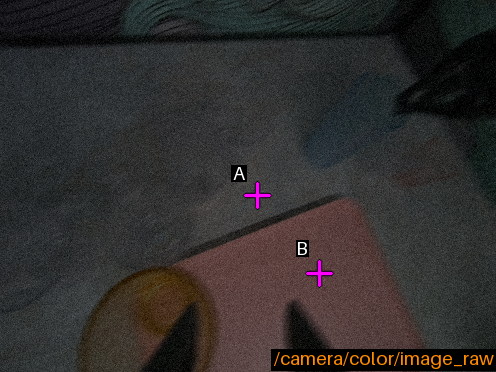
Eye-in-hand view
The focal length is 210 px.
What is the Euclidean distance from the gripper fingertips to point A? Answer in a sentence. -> The fingertips are 25.5 cm from point A.
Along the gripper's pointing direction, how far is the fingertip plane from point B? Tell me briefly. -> About 17.7 cm.
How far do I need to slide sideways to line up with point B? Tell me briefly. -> 12.1 cm to the right.
